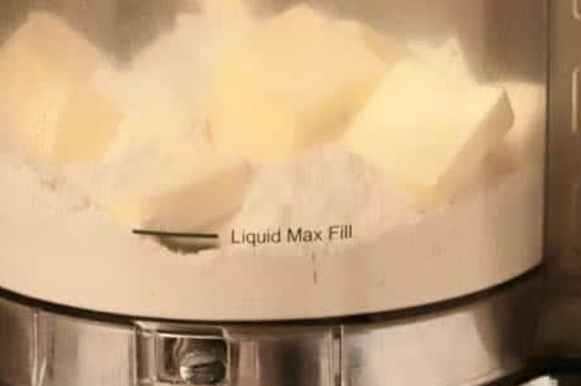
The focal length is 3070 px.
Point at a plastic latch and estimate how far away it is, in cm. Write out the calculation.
Position in the image: (182, 361)
Opposite edges: (138, 350), (228, 371)
Size in pixels = sqrt((228 - 138)^2 + (371 - 350)^2) = 92 px
Real size ≈ 2.2 cm
Depth = focal length * real size / size in pixels = 3070 * 2.2 / 92 = 73.4 cm
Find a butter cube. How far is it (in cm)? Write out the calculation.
Position in the image: (293, 81)
Opposite edges: (209, 127), (385, 35)
Size in pixels = sqrt((385 - 209)^2 + (127 - 35)^2) = 199 px
Real size ≈ 4.7 cm
Depth = focal length * real size / size in pixels = 3070 * 4.7 / 199 = 72.5 cm
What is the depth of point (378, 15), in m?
0.736
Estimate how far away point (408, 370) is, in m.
0.740
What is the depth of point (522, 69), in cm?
76.4
